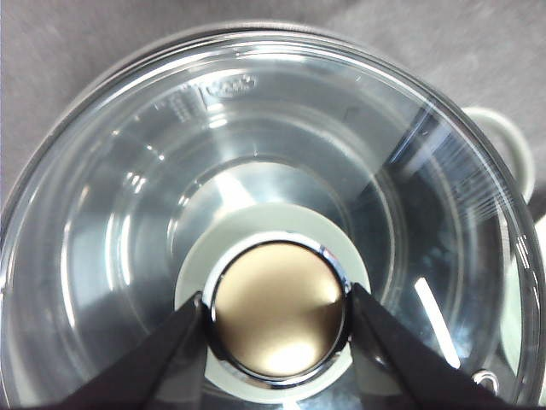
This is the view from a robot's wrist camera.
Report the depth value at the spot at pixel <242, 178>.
roughly 290 mm
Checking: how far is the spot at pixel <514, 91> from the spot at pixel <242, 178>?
roughly 252 mm
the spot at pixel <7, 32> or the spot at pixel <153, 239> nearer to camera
the spot at pixel <153, 239>
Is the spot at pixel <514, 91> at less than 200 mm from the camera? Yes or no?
no
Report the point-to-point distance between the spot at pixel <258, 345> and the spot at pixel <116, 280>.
roughly 166 mm
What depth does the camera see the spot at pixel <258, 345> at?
roughly 112 mm
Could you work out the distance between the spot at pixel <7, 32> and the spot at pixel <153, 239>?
roughly 218 mm
